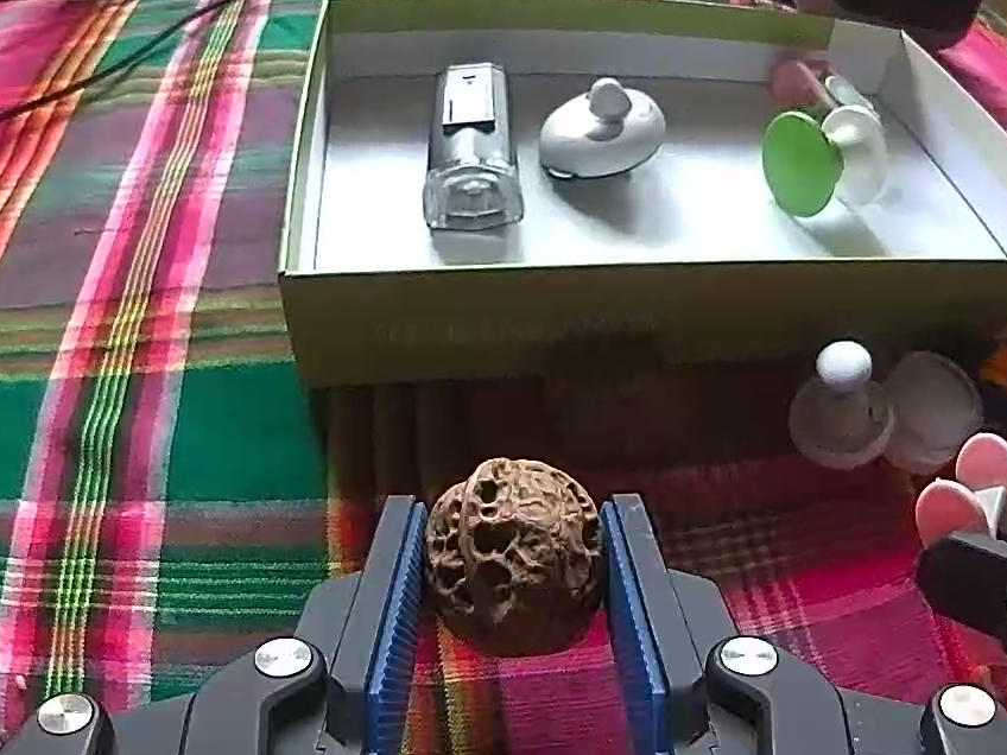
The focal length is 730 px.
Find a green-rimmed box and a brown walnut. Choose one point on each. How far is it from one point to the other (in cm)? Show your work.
Green-rimmed box: at (631, 313), depth ≈ 15.8 cm
Brown walnut: at (512, 571), depth ≈ 10.0 cm
Difference across the image ≈ 4.6 cm
Depth difference = 15.8 - 10.0 = 5.8 cm
Straight-line distance = sqrt(difference across the image^2 + depth difference^2) = sqrt(4.6^2 + 5.8^2) = 7.4 cm
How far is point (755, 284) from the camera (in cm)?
15.6
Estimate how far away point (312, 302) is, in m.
0.14
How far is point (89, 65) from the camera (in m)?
0.27
